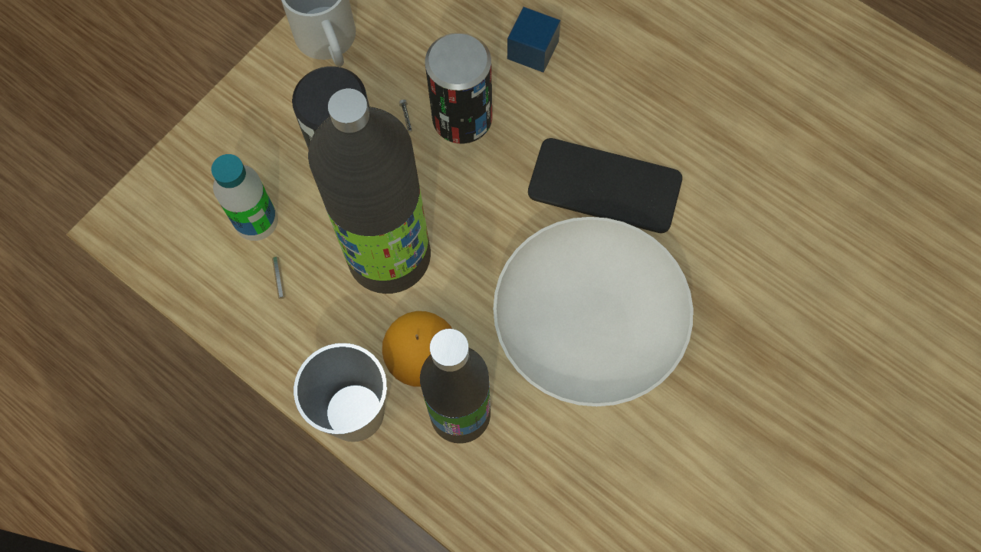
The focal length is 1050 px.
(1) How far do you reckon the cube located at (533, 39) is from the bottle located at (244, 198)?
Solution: about 35.8 cm
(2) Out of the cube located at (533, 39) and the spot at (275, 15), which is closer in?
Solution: the cube located at (533, 39)
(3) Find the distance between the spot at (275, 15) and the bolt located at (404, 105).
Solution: about 114.1 cm
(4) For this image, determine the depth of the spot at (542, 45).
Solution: about 113.0 cm
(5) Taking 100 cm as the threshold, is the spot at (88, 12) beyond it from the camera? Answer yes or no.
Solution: yes
